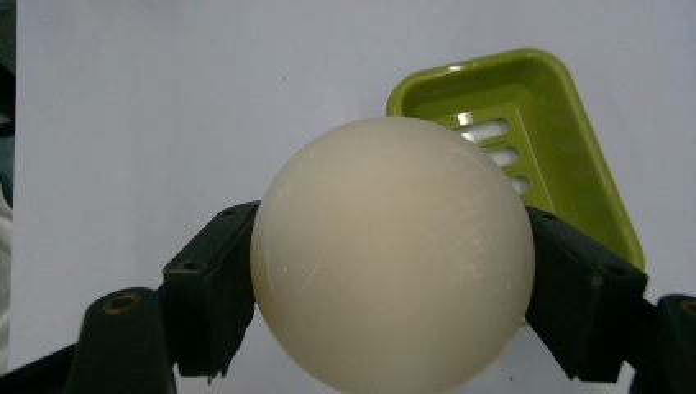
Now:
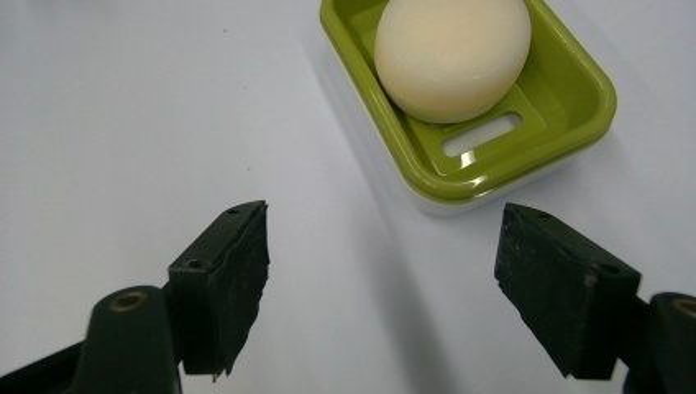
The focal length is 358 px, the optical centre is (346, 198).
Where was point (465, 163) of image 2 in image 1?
hidden
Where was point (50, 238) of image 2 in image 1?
[93, 257]
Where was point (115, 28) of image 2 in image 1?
[176, 47]
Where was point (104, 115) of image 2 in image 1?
[156, 141]
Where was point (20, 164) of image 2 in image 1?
[70, 174]
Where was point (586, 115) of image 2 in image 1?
hidden
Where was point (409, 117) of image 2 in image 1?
hidden
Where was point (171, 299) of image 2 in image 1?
on the gripper
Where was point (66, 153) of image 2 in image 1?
[115, 173]
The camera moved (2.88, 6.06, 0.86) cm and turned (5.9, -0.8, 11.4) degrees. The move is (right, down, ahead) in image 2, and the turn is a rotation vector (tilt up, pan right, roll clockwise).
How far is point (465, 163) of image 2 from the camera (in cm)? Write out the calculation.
Same point in image 1: hidden, so can't triangulate
Depth ≈ 16.5 cm
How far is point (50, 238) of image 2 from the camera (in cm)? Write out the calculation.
Same point in image 1: (93, 257)
Lens distortion: small
Corrected for the turn = (93, 257) rotated by (-5.9, 0.8, -11.4) degrees = (114, 345)
Disparity in y = 345 - 238 = 107 px
Pixels from centre = 345 - 198 = 147 px
Depth = (focal length * move down - pixels from centre * move ahead) / disparity = (358 * 6.06 - 147 * 0.86) / 107 = (2169.48 - 126.42) / 107 = 2043.06 / 107 = 19.1 cm
